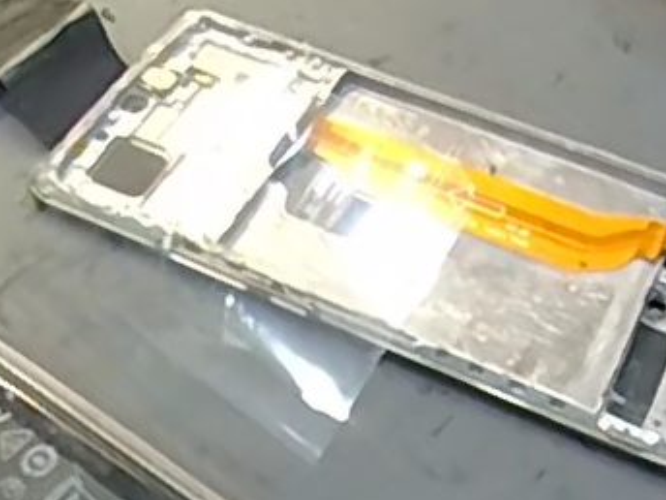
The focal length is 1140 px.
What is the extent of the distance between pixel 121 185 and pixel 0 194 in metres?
0.028

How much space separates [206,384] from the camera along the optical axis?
23.9cm

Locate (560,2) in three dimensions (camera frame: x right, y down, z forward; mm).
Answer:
(62, -68, 309)

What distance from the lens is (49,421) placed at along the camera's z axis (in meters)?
0.230

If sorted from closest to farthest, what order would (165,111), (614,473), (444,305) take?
(614,473), (444,305), (165,111)

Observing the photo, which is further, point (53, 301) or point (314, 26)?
point (314, 26)

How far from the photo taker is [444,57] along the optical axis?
0.981 feet

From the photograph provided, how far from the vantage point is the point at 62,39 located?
0.286 m

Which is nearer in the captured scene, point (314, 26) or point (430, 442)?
point (430, 442)

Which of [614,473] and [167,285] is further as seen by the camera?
[167,285]

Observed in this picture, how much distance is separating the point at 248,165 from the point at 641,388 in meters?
0.104

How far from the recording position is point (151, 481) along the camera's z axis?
22.2 cm

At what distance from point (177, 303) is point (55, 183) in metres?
0.043

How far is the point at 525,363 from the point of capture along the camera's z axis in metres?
0.240

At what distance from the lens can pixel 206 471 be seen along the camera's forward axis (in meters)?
0.225

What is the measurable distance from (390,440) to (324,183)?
6.9cm

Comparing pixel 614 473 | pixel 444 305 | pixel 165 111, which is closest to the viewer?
pixel 614 473

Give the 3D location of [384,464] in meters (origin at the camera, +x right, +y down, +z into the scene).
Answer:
(0.010, 0.043, 0.229)

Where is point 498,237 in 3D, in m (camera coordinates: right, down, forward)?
(0.038, -0.003, 0.260)

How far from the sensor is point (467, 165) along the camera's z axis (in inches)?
10.74

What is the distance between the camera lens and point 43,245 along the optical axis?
265 millimetres

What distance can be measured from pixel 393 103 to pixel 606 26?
0.219 ft

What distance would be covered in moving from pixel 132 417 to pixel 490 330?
0.251 feet
